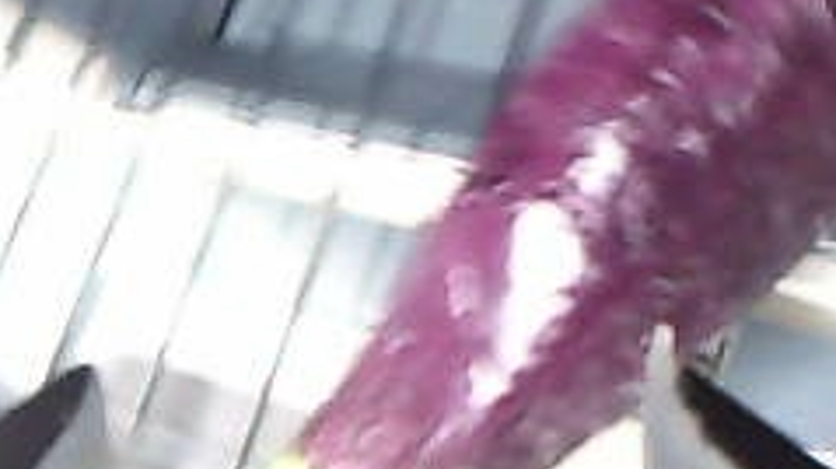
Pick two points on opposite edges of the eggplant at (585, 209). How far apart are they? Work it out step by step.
Physical size ≈ 3.7 cm
Edges: (496, 117), (713, 341)
Size in the image = √((713 − 496)² + (341 − 117)²) = 312 px
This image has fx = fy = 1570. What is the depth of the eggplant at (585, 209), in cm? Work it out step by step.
Distance from the camera = focal length × physical size / size in the image = 1570 × 3.7 / 312 = 18.6 cm
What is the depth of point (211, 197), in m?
0.338
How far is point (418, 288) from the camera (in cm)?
18.9
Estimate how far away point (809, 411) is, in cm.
26.2
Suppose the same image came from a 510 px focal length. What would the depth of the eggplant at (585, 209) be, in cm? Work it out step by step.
Distance from the camera = focal length × physical size / size in the image = 510 × 3.7 / 312 = 6.0 cm
